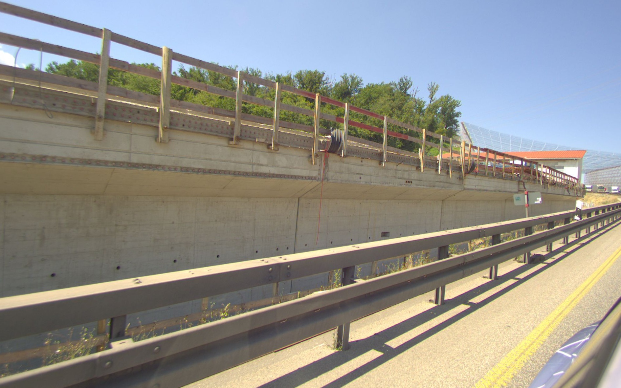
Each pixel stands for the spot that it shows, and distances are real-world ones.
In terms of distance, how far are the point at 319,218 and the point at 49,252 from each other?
7.19 metres

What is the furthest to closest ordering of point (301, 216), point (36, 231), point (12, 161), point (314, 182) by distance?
point (301, 216)
point (314, 182)
point (36, 231)
point (12, 161)

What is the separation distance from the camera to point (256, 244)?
9.35 meters

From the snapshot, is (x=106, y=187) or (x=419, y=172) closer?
(x=106, y=187)

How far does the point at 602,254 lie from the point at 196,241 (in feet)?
32.2

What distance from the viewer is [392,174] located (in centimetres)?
1209

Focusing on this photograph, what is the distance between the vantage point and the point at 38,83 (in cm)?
520

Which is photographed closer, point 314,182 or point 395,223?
point 314,182

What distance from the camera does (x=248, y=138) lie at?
25.7 ft

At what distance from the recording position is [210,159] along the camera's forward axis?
7.19m

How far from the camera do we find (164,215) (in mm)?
7618

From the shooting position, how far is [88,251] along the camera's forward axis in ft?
21.7

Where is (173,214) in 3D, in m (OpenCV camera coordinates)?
(-3.27, 0.47, 7.75)

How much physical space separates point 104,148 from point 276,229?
203 inches

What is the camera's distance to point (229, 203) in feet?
28.6

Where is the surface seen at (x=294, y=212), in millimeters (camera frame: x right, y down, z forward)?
(-495, 548, 10281)

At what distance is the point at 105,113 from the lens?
5.82 metres

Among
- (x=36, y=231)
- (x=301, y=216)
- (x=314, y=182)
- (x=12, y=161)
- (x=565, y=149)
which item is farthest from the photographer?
(x=565, y=149)

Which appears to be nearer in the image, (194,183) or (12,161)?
(12,161)

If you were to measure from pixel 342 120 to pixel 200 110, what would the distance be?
14.5ft

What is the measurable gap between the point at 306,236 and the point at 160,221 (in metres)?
4.66

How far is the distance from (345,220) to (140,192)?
23.2ft

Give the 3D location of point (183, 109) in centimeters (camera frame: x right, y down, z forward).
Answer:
(-268, -172, 682)
